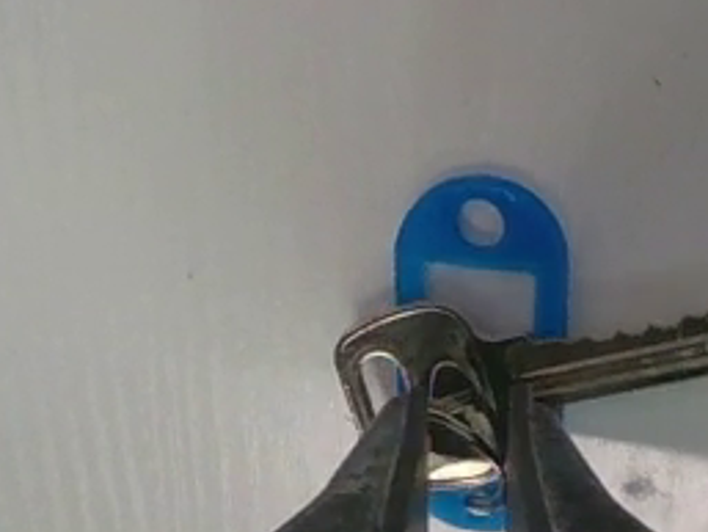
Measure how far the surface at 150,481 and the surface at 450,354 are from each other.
roughly 56 millimetres
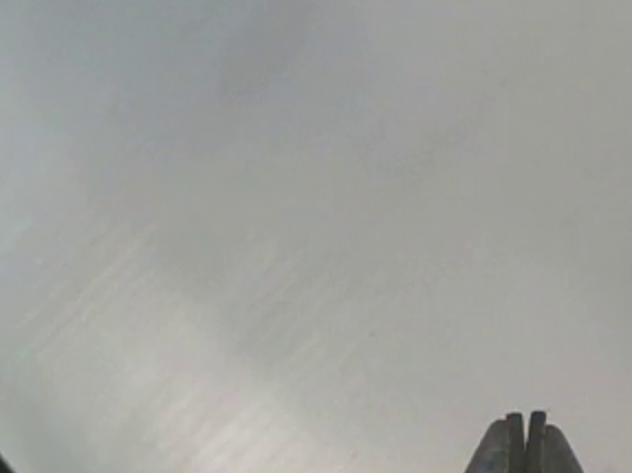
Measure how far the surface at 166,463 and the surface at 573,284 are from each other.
roughly 129 millimetres
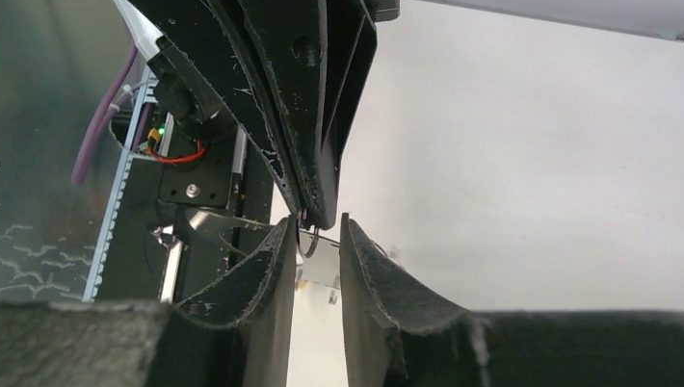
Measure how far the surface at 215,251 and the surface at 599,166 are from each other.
roughly 492 millimetres
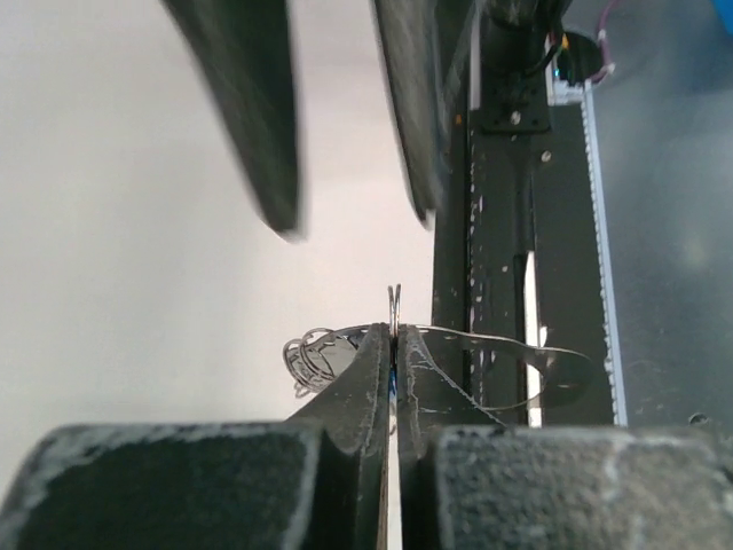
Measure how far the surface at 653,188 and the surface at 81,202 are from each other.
roughly 591 millimetres
